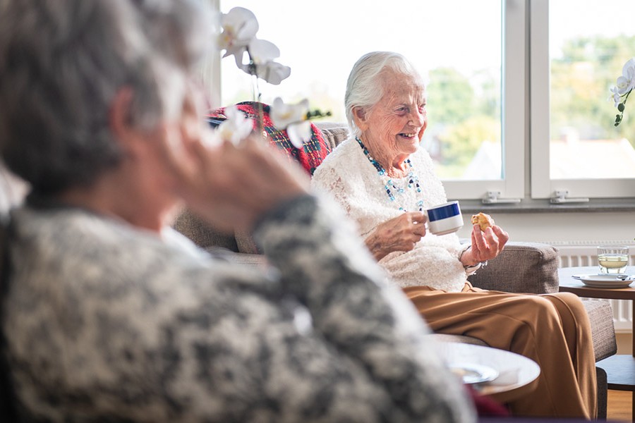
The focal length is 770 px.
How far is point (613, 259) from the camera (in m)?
2.598
